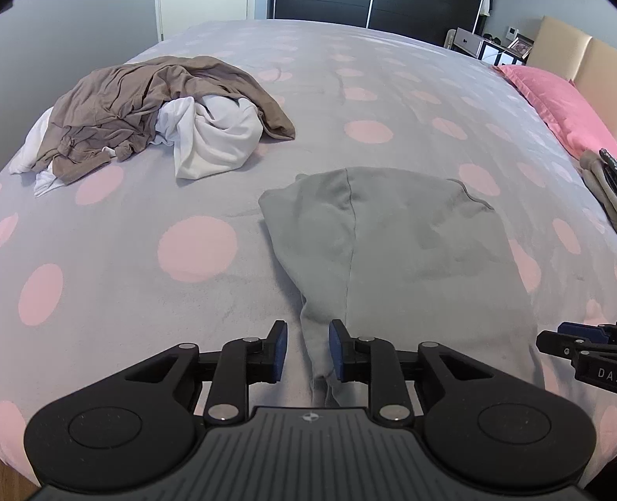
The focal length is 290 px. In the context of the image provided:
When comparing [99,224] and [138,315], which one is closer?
[138,315]

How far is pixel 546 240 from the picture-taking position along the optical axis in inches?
12.24

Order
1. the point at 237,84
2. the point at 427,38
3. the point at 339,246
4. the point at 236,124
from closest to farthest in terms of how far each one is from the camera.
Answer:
the point at 339,246 < the point at 236,124 < the point at 237,84 < the point at 427,38

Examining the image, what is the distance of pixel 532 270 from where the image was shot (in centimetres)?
27.1

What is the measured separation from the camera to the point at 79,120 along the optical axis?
277 millimetres

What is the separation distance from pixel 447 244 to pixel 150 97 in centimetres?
37.6

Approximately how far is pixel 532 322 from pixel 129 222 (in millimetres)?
416

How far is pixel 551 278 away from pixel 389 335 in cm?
25.9

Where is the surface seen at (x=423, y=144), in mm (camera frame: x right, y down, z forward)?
(175, -164, 403)

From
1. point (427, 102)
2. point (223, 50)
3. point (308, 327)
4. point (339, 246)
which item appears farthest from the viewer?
point (223, 50)

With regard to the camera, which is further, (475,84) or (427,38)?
(427,38)

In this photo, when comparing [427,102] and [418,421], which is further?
[427,102]

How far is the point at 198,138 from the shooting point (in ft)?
0.963

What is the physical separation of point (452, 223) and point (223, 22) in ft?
4.775

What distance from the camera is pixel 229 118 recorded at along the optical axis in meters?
0.295

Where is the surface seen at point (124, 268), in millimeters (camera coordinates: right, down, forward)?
(-169, 15, 230)

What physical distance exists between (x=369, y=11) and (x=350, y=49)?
5.464ft

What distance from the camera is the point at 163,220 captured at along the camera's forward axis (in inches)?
10.44

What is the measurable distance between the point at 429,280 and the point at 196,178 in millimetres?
255

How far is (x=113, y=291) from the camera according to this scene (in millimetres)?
215

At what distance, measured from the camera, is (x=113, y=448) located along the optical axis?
0.040 meters

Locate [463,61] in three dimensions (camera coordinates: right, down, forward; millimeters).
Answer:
(746, -925, 1043)

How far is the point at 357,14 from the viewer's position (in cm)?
176.5
